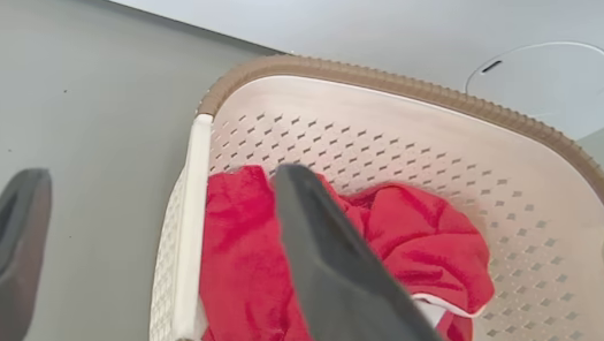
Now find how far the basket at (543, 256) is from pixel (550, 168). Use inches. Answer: 2.6 inches
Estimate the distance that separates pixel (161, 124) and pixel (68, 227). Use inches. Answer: 4.5 inches
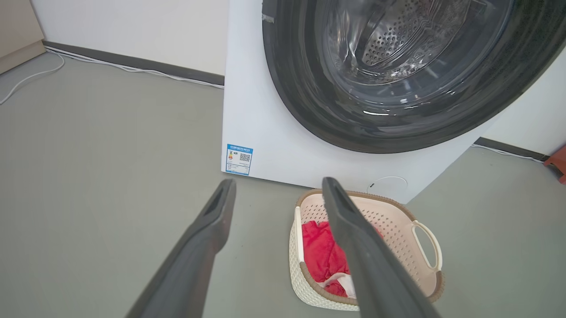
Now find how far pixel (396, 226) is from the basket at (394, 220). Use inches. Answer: 0.7 inches
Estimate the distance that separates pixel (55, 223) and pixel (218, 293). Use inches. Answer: 15.8 inches
